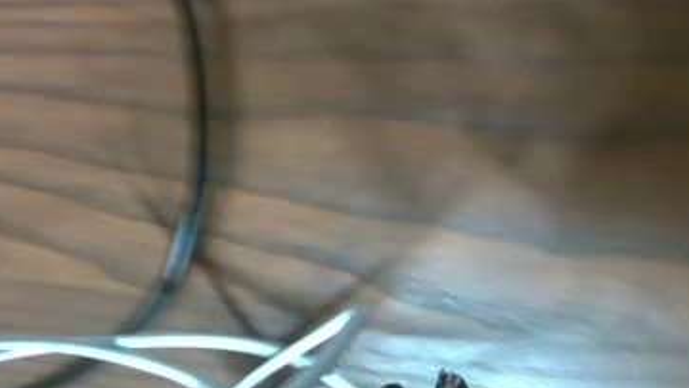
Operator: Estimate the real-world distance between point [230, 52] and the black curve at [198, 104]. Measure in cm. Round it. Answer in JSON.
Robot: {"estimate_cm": 2}
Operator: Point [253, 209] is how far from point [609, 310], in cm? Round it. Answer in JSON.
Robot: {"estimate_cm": 10}
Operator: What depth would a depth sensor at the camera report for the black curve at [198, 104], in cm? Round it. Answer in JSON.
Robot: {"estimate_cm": 18}
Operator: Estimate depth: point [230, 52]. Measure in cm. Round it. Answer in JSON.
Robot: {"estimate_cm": 17}
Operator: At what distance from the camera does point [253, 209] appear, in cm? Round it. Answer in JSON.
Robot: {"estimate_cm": 17}
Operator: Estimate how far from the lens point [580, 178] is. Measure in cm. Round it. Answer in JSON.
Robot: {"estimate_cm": 14}
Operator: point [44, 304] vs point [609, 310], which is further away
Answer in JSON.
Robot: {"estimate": "point [44, 304]"}
